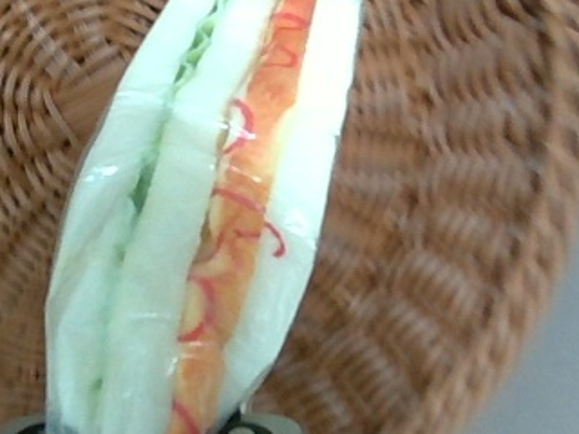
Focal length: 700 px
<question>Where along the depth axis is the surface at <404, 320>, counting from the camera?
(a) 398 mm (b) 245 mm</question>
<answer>b</answer>
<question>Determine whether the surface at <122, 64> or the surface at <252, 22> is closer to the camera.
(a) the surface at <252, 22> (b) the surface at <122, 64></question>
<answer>a</answer>
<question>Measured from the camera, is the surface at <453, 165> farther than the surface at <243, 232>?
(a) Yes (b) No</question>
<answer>a</answer>
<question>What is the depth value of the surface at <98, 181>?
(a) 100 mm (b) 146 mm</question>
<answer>b</answer>
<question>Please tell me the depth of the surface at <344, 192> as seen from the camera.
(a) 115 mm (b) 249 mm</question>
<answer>b</answer>
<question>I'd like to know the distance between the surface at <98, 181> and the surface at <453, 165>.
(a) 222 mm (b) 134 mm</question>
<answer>b</answer>
